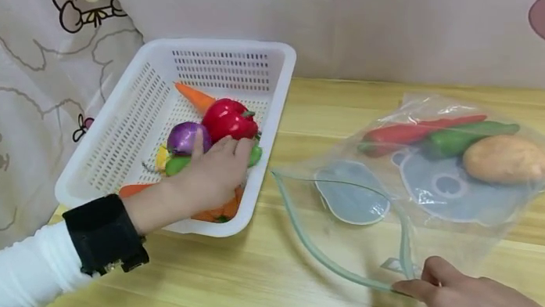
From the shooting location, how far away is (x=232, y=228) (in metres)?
0.403

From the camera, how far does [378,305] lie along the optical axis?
1.427ft

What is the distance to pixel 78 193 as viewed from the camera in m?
0.461

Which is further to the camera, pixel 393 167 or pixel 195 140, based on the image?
pixel 393 167

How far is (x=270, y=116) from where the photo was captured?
47.9cm

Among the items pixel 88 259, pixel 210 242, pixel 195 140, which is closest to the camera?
pixel 88 259

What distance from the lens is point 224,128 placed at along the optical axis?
49.2 cm

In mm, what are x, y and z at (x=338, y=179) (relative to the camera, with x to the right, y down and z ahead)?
(90, 39, 503)

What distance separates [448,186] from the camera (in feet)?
1.678

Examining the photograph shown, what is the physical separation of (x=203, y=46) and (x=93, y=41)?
0.187 metres

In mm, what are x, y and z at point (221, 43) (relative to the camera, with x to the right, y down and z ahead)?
(-86, -202, 587)

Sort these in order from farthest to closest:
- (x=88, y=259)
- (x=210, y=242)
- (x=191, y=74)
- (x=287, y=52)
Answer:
(x=191, y=74)
(x=287, y=52)
(x=210, y=242)
(x=88, y=259)

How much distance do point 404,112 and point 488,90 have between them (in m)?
0.161

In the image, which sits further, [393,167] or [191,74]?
[191,74]

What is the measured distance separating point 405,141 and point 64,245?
43.4cm

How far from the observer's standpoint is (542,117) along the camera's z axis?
541mm

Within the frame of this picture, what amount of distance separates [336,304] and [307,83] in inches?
15.69

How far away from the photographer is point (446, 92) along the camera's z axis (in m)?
0.592

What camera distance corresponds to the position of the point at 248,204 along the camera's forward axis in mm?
413

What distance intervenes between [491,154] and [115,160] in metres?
0.516

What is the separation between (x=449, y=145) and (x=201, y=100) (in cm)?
37.9

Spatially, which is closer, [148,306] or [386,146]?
[148,306]

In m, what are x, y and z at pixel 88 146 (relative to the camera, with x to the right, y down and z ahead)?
(-0.262, -0.011, 0.484)
